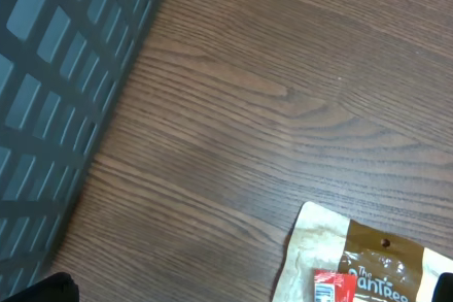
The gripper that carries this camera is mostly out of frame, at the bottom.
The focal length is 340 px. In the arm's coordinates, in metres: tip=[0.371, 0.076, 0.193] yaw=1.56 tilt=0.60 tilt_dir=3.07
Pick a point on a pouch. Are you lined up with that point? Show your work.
Pouch: at (372, 288)
Spot straight below the gripper: (238, 246)
Gap right in the picture ≈ 0.107 m
Gap up in the picture ≈ -0.030 m
Picture right, in the arm's axes = (cos(yaw), sin(yaw)) = (cos(1.56), sin(1.56)) = (0.011, 1.000)
Picture up, in the arm's axes = (-sin(yaw), cos(yaw)) = (-1.000, 0.011)
Move = gap right · picture right + gap up · picture up = 0.107 · (0.011, 1.000) + (-0.030) · (-1.000, 0.011) = (0.031, 0.107) m
Goal = tip + move = (0.371, 0.076) + (0.031, 0.107) = (0.402, 0.183) m
Length of the move = √(0.031² + 0.107²) = 0.111 m
Lined up (within 0.02 m)? 0.111 ≥ 0.02, so no
